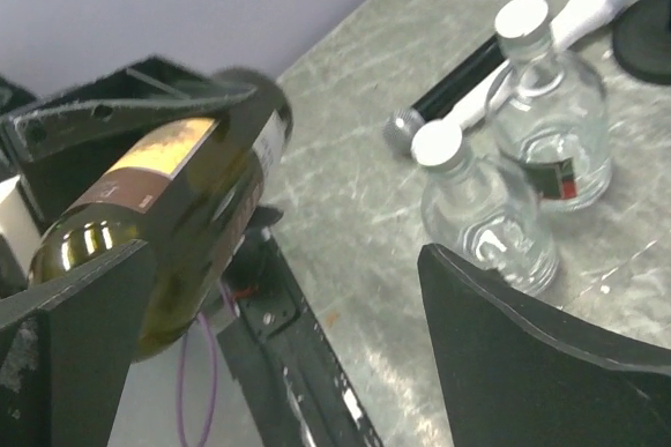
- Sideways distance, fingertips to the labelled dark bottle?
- left by 0.051m
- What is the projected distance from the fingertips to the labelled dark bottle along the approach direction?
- 0.059m
